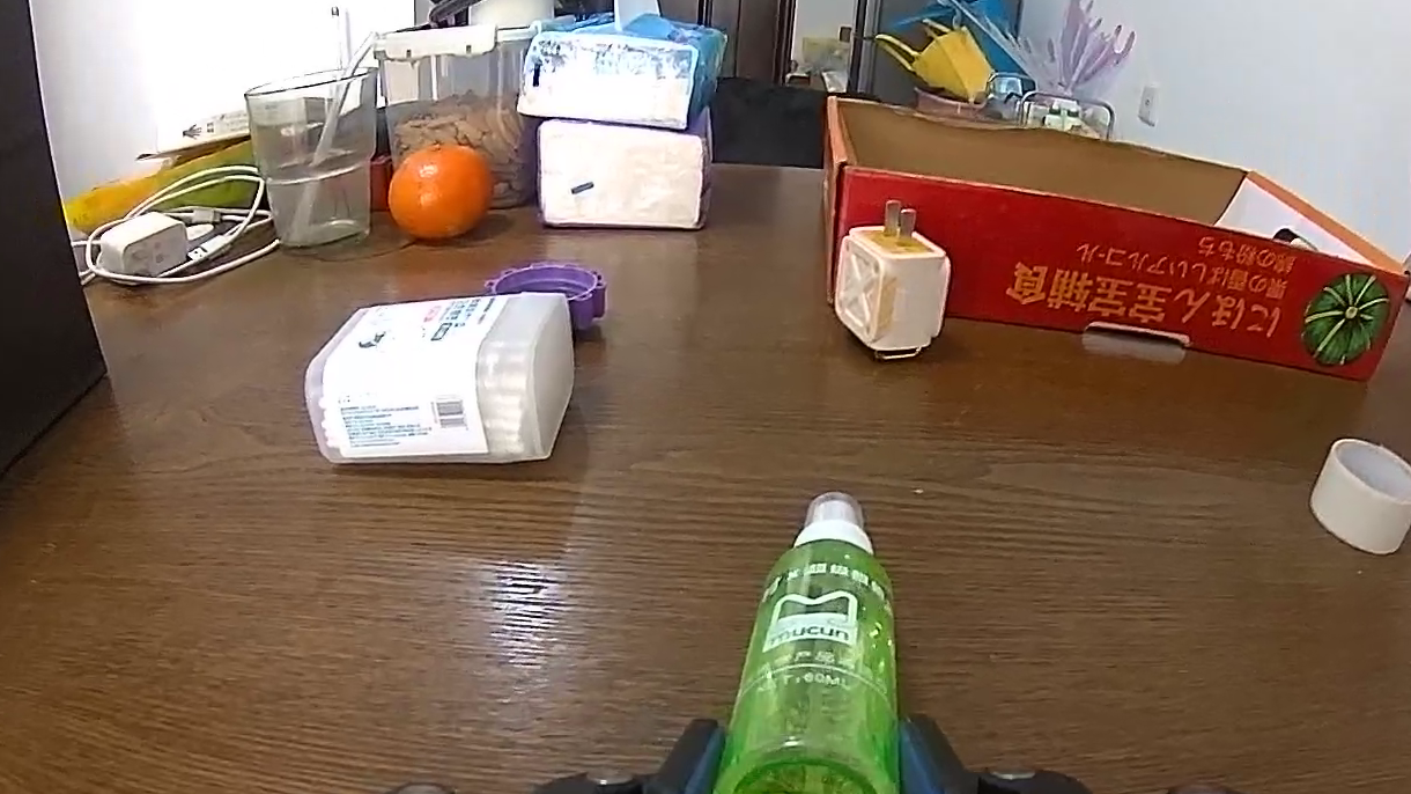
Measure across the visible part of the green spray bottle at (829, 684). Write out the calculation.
True span: about 2.7 cm
Edges: (741, 684), (895, 684)
Apparent span = 895 - 741 = 154 px
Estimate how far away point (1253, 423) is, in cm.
36.3
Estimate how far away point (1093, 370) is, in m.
0.384
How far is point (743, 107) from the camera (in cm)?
168.4
